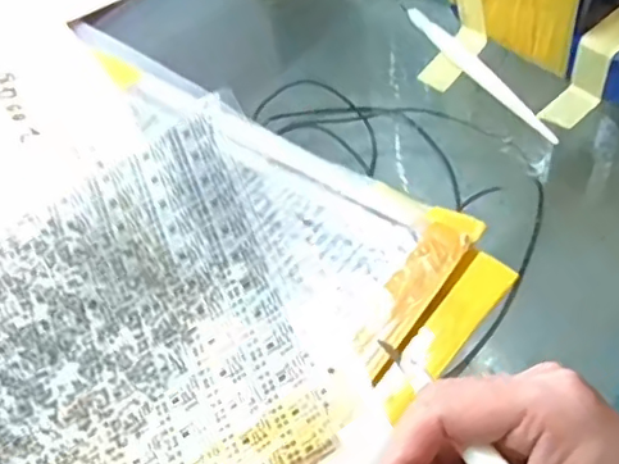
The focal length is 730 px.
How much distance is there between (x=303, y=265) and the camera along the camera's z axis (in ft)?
1.122

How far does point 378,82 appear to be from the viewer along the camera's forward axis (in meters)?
0.666

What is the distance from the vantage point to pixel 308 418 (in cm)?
26.4

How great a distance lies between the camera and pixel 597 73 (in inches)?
15.04

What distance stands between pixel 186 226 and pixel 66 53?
18.8cm

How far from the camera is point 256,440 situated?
10.63 inches

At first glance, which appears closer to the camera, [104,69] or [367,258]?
[367,258]

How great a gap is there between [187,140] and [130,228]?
4.9cm

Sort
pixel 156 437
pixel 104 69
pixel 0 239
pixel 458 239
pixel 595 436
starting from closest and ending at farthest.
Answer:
pixel 595 436, pixel 156 437, pixel 458 239, pixel 0 239, pixel 104 69

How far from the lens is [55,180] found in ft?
1.286

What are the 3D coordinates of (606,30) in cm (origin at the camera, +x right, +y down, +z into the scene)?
(16.5, -11.1, 39.1)

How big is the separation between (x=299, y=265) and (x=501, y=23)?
192 millimetres

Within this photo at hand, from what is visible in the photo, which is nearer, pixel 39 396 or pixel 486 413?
pixel 486 413

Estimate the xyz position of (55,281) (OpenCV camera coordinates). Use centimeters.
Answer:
(-11.4, 2.4, 35.0)

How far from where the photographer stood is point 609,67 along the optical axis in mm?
373

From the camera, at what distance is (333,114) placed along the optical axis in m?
0.621

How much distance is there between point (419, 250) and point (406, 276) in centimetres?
1.5

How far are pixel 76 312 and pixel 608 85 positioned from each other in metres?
0.289

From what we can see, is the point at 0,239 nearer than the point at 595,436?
No

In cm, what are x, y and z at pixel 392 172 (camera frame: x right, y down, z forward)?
(7.3, -5.0, 62.3)

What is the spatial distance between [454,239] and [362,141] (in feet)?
0.994

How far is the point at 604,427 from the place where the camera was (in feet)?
0.696

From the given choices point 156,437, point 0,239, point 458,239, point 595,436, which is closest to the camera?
point 595,436
